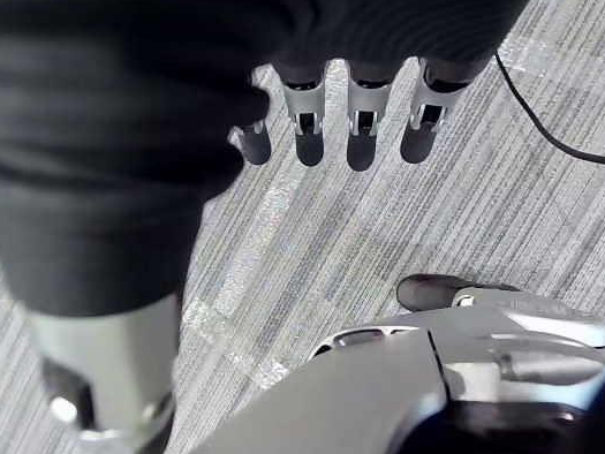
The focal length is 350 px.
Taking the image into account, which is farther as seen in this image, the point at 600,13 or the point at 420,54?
the point at 600,13

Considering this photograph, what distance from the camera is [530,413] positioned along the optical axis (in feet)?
0.47

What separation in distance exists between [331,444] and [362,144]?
12.7cm

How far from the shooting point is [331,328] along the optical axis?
611 millimetres

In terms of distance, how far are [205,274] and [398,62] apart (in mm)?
680

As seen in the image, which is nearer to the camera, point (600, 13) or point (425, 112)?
point (425, 112)

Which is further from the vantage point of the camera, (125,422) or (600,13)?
(600,13)

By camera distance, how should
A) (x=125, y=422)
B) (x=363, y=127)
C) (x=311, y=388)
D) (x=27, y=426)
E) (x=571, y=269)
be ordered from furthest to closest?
(x=27, y=426), (x=571, y=269), (x=363, y=127), (x=311, y=388), (x=125, y=422)

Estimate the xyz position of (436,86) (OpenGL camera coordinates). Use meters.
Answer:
(0.047, 0.049, -0.121)

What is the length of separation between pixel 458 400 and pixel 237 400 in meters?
0.60

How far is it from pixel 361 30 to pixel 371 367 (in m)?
0.11

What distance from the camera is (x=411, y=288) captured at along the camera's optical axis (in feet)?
1.79

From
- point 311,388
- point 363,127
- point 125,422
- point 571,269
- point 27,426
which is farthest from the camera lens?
point 27,426

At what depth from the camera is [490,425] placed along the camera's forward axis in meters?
0.14

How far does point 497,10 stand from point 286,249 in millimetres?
601

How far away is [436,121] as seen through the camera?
14.6 centimetres

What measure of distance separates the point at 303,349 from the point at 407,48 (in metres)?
0.60

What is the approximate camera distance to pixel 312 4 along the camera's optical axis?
60mm

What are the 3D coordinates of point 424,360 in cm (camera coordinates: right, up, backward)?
(5.0, -5.4, -14.3)

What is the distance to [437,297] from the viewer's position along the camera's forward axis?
0.50 m

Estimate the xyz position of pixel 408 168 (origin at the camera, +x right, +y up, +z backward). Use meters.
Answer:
(0.184, 0.101, -0.605)

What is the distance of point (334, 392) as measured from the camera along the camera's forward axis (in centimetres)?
11.6

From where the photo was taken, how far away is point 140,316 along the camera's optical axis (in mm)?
63
